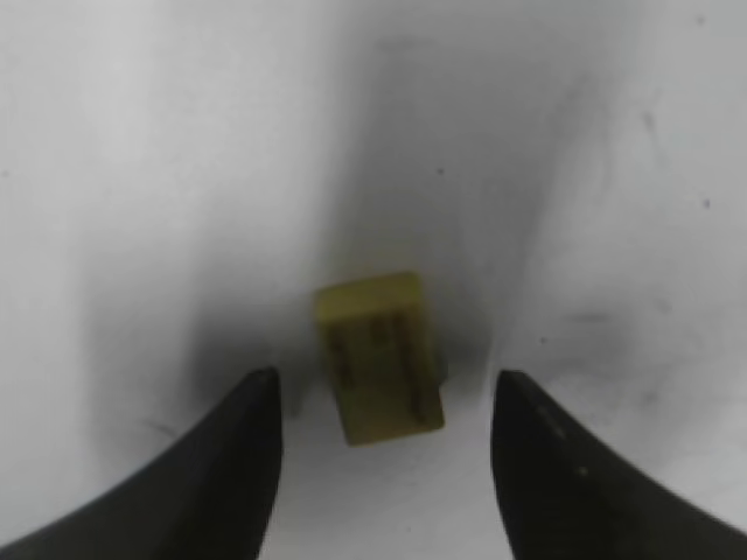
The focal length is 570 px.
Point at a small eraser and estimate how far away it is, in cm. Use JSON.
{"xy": [381, 359], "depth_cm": 11.3}
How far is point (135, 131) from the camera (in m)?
0.10
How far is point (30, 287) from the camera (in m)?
0.12
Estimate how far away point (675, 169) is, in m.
0.11
